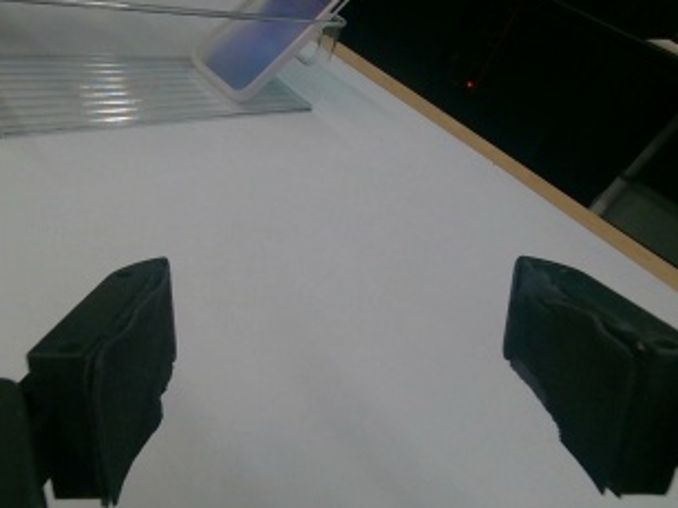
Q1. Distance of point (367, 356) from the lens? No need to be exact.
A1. 223 millimeters

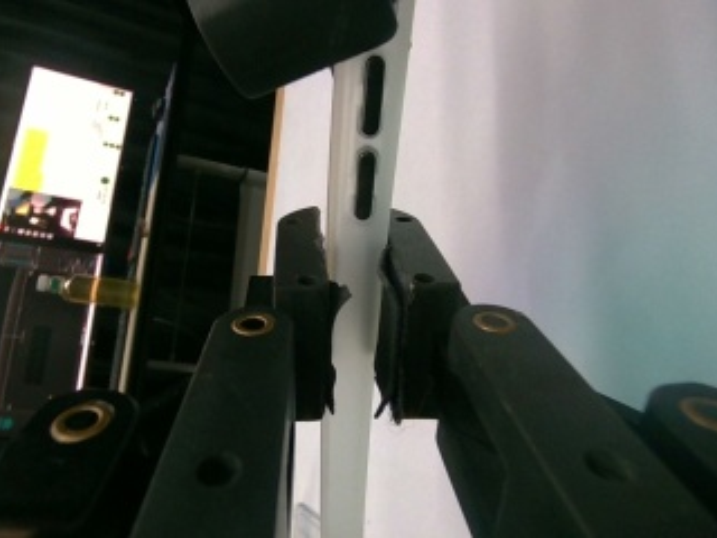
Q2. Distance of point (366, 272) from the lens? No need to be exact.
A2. 96 millimeters

